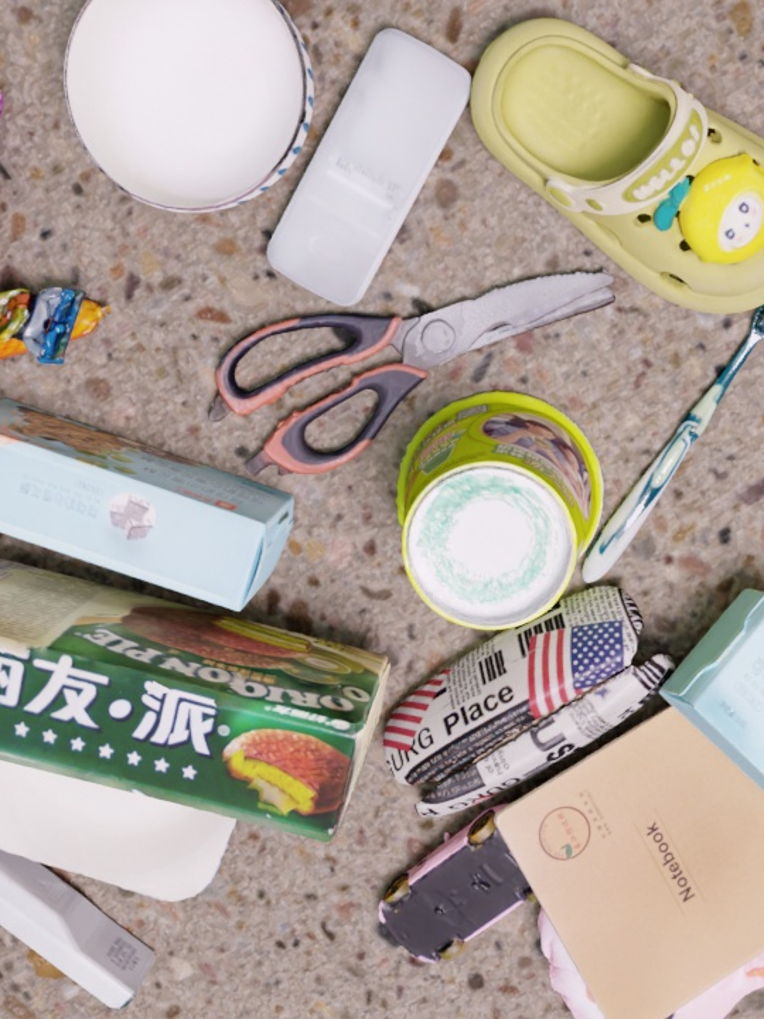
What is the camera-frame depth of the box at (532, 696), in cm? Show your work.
Edges: (390, 770), (641, 624)
True size parallel to the image plane ≈ 15.7 cm
Size in pixels = √((641 - 390)² + (770 - 624)²) = 290 px
Focal length ≈ 1300 px
Distance from the camera = focal length · true size / size in pixels = 1300 · 15.7 / 290 = 70.4 cm
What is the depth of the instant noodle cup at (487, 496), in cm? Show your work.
Edges: (499, 390), (499, 631)
True size parallel to the image plane ≈ 12.0 cm
Size in pixels = 631 - 390 = 241 px
Distance from the camera = focal length · true size / size in pixels = 1300 · 12.0 / 241 = 64.7 cm
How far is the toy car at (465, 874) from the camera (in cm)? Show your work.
Edges: (387, 941), (511, 853)
True size parallel to the image plane ≈ 8.6 cm
Size in pixels = √((511 - 387)² + (941 - 853)²) = 152 px
Distance from the camera = focal length · true size / size in pixels = 1300 · 8.6 / 152 = 73.6 cm
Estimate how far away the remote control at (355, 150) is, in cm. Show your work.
Edges: (434, 47), (307, 290)
True size parallel to the image plane ≈ 14.0 cm
Size in pixels = √((434 - 307)² + (290 - 47)²) = 274 px
Distance from the camera = focal length · true size / size in pixels = 1300 · 14.0 / 274 = 66.4 cm
